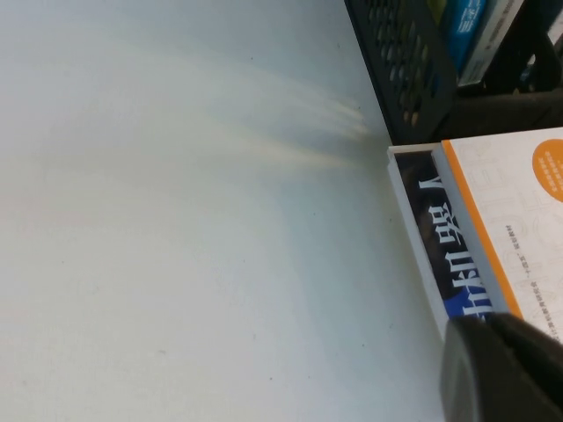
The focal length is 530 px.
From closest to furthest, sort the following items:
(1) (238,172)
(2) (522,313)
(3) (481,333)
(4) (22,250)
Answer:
1. (3) (481,333)
2. (2) (522,313)
3. (4) (22,250)
4. (1) (238,172)

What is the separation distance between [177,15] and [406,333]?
34.1cm

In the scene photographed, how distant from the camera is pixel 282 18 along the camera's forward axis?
50.6 cm

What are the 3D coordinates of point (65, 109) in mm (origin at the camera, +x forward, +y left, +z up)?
(423, 168, 86)

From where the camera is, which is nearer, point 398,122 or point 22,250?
point 22,250

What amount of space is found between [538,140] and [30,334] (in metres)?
0.37

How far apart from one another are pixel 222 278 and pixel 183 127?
0.437ft

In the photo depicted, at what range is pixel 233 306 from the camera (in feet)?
1.22

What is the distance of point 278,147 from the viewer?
0.44 metres

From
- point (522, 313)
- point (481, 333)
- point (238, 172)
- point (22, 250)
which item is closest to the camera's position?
point (481, 333)

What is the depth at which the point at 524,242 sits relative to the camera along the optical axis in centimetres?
33.6

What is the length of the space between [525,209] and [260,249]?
18.2 centimetres

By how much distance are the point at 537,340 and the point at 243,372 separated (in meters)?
0.28

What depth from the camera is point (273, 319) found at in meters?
0.37

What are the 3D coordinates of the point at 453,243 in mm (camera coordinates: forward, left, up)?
(347, -114, -17)

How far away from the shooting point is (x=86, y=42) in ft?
1.50

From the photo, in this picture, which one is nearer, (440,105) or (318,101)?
(440,105)

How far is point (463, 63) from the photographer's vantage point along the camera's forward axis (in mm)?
409

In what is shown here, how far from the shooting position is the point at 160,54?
463 millimetres

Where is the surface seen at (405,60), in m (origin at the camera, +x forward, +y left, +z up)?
(0.423, -0.100, 0.125)

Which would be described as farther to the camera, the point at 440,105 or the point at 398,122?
the point at 398,122

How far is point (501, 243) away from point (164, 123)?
268 mm

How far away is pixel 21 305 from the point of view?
1.149 ft
